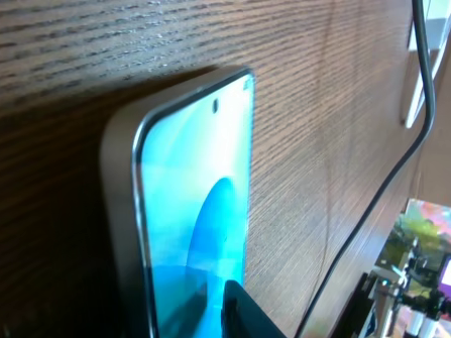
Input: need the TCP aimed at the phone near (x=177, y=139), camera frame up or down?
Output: up
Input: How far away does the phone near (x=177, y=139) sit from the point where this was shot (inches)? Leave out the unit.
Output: 2.7
